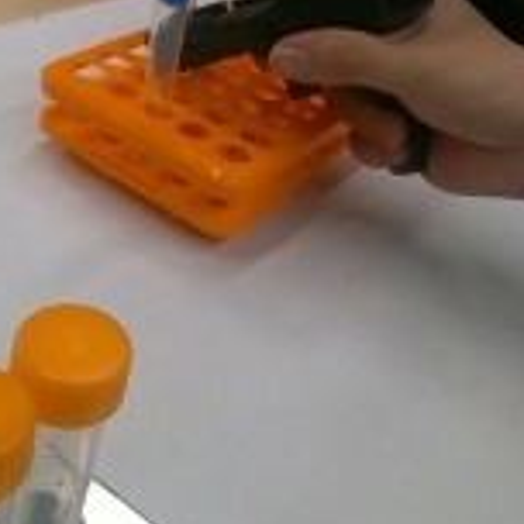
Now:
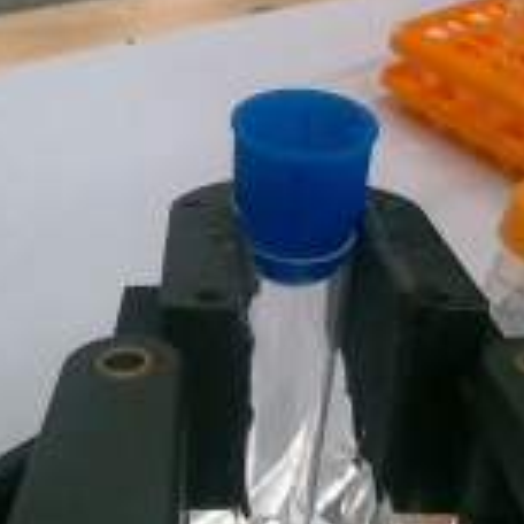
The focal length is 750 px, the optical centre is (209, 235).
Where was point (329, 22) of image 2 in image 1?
[5, 51]
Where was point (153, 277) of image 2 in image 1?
out of view
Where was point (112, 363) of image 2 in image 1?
on the gripper
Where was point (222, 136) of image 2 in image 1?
out of view
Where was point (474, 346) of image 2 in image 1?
on the gripper
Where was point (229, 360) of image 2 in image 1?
on the gripper
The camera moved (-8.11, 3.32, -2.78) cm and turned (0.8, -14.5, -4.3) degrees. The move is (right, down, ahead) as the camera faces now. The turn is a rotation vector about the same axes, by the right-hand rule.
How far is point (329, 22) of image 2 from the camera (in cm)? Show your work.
In image 1: (5, 51)
Lens distortion: small
Without the rotation = (5, 51) rotated by (-0.8, 14.5, 4.3) degrees = (213, 61)
Shift in x = 213 − 329 = -116 px
Pixels from centre = 213 − 209 = 4 px
Depth = (focal length × move right − pixels from centre × move ahead) ÷ shift = (750 × (-8.11) − 4 × (-2.78)) ÷ (-116) = (-6082.5 − (-11.12)) ÷ (-116) = -6071.38 ÷ (-116) = 52.3 cm
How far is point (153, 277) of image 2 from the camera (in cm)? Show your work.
In image 1: out of view, so can't triangulate
Depth by eye ≈ 30.1 cm
